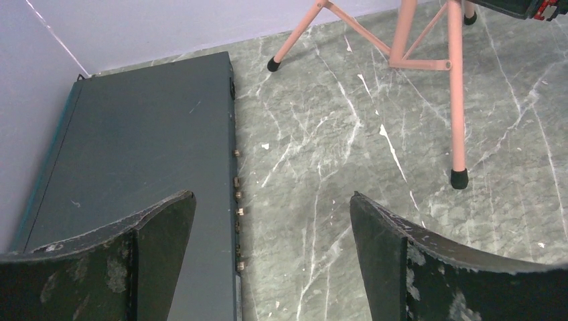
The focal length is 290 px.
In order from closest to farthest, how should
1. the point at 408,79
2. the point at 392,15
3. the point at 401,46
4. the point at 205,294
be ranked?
the point at 205,294
the point at 401,46
the point at 408,79
the point at 392,15

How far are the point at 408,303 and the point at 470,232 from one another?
32.9 centimetres

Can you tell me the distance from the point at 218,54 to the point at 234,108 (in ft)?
0.342

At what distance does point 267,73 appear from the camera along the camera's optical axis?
52.9 cm

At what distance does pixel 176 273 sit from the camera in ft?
0.409

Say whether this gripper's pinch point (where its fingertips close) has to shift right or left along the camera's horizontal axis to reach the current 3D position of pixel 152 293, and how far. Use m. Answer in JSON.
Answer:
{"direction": "left", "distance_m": 0.040}

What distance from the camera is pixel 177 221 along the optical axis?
12.4cm

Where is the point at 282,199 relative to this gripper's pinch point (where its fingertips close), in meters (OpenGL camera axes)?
(0.006, -0.034, -0.249)

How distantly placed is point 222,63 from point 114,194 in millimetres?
268

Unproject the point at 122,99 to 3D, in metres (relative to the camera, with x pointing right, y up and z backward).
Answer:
(-0.268, 0.104, -0.480)

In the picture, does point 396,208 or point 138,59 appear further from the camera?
point 138,59

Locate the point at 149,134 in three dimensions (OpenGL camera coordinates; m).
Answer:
(-0.200, 0.041, -0.432)

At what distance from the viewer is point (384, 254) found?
9.7 centimetres

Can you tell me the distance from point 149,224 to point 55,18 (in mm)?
625

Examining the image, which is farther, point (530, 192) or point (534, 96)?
point (534, 96)

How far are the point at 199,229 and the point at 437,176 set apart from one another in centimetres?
31.4

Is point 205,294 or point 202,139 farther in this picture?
point 202,139

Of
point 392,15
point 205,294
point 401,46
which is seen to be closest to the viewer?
point 205,294

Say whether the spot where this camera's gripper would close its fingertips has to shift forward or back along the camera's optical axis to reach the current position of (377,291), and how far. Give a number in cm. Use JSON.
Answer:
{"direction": "back", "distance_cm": 4.5}

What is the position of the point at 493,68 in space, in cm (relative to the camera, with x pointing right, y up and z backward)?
(34.3, 15.3, -46.5)

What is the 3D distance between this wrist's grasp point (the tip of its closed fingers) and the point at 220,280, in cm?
20.7

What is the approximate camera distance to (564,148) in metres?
0.381

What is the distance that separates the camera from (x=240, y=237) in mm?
379

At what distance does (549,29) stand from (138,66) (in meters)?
0.763

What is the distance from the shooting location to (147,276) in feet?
0.319

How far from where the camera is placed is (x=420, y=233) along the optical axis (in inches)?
3.61

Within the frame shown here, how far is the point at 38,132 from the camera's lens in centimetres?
46.0
